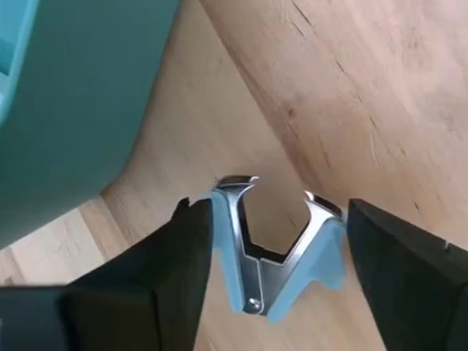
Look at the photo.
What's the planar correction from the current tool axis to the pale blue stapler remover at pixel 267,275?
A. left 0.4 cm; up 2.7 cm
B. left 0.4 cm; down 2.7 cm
B.
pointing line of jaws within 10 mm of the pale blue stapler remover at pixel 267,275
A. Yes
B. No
B.
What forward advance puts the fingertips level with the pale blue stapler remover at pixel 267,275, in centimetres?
0.8 cm
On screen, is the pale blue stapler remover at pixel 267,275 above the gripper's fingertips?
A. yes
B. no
B.
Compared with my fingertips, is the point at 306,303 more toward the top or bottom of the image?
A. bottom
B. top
A.
